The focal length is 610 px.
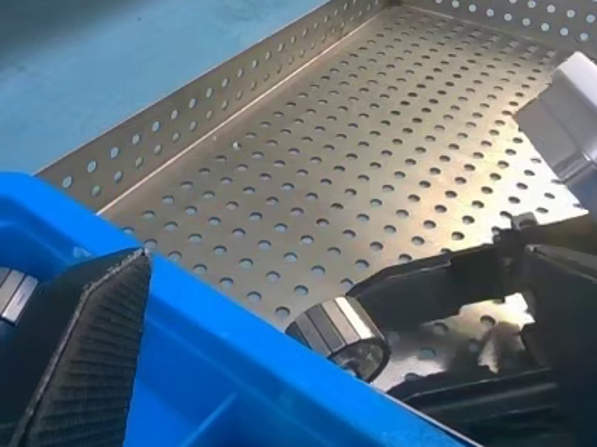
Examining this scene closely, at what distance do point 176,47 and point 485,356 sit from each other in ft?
0.996

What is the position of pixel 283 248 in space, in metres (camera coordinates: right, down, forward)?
(-0.007, 0.012, 0.284)

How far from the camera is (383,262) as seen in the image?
0.281 meters

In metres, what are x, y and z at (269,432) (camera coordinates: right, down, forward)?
(-0.009, 0.061, 0.178)

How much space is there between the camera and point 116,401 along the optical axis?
85mm

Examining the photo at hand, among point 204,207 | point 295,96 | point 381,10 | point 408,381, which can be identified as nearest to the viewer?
point 408,381

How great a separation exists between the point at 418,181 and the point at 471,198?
2.9 centimetres

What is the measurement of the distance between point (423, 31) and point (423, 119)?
13.9cm

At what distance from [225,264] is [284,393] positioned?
0.114m

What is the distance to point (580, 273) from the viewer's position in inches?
3.43

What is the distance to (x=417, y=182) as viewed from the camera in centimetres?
32.9

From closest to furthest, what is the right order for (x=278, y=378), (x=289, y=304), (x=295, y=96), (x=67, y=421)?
(x=67, y=421)
(x=278, y=378)
(x=289, y=304)
(x=295, y=96)

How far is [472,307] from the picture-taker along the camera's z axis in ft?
0.867

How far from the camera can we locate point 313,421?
0.166m

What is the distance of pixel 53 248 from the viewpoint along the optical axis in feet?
0.689

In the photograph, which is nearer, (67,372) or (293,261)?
(67,372)

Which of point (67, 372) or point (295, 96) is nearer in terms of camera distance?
point (67, 372)

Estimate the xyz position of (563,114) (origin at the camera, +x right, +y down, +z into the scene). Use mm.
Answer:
(78, -32, 180)

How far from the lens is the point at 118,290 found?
0.089 metres

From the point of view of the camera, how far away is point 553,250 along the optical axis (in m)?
0.100

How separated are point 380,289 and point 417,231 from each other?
6.5 centimetres

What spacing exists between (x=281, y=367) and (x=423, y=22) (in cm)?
40.5

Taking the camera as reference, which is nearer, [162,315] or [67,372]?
[67,372]
